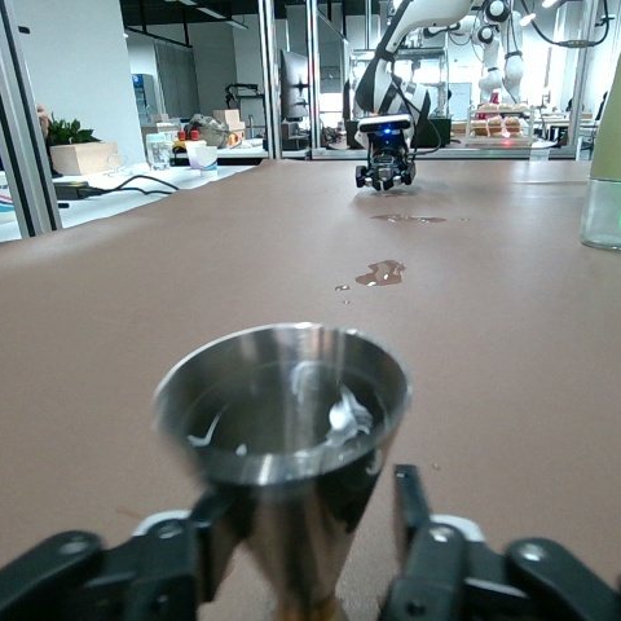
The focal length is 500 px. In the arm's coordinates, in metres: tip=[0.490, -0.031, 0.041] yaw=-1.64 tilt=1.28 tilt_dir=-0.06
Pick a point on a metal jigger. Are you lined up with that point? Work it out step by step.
Metal jigger: at (283, 413)
Spot straight below the gripper: (317, 505)
Gap right in the image ~ -0.005 m
Gap up in the image ~ -0.016 m, ignoring height (the point only appears above the landing spot because of the viewpoint)
Image right, in the arm's axes = (cos(yaw), sin(yaw)) = (cos(-1.64), sin(-1.64)) = (-0.069, -0.998)
Image up, in the arm's axes = (-sin(yaw), cos(yaw)) = (0.998, -0.069)
Move = gap right * image right + gap up * image up = -0.005 * (-0.069, -0.998) + (-0.016) * (0.998, -0.069) = (-0.016, 0.006) m
Target = tip + move = (0.490, -0.031) + (-0.016, 0.006) = (0.474, -0.025) m
Length of the move = sqrt((-0.016)**2 + 0.006**2) = 0.017 m
Lined up (within 0.02 m)? 0.017 < 0.02, so yes
